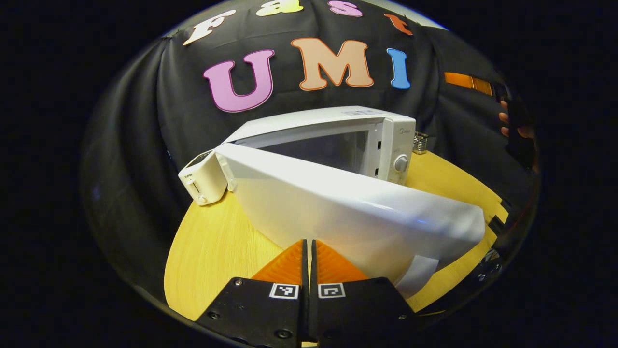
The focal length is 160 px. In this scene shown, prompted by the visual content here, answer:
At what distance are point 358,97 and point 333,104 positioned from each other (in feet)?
0.40

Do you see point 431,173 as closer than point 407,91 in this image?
Yes

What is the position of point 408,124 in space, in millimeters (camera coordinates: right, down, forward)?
(204, -122, 253)

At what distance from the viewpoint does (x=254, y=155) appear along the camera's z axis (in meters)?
0.16

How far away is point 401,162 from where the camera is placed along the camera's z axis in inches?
11.68

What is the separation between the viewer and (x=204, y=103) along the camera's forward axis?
456 mm

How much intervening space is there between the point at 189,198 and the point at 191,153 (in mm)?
256

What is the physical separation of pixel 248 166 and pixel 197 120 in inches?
22.92

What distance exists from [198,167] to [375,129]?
0.47 meters

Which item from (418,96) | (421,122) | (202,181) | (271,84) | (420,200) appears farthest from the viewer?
(421,122)

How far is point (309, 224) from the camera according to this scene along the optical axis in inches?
5.45

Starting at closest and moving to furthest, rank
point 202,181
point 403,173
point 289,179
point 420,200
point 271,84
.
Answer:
point 420,200 → point 289,179 → point 403,173 → point 202,181 → point 271,84

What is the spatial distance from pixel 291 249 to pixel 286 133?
19.3 cm

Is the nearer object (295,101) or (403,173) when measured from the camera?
(403,173)

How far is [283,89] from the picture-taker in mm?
501

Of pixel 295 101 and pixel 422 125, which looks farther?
pixel 422 125

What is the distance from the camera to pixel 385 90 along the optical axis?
536 millimetres

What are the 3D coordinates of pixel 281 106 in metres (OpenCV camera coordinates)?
(-0.109, -0.312, 0.541)

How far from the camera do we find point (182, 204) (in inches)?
21.34

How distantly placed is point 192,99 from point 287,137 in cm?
56.9

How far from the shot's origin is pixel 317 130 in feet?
0.81

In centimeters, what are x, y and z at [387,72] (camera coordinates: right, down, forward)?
(36.7, -55.0, 48.8)

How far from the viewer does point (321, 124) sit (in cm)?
24.3
